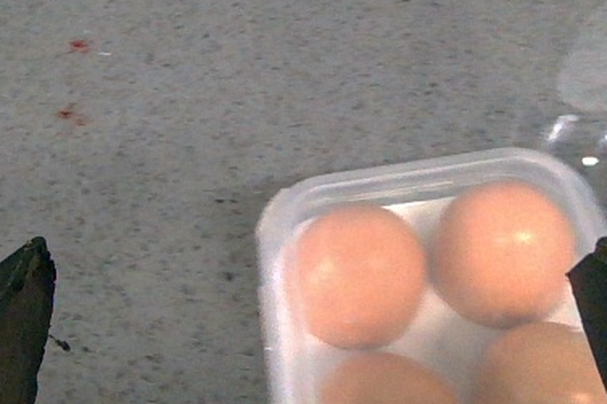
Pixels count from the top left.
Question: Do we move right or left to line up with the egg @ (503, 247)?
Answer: right

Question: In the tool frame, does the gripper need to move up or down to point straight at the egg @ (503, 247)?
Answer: down

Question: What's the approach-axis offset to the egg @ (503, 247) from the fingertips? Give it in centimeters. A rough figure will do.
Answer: 6

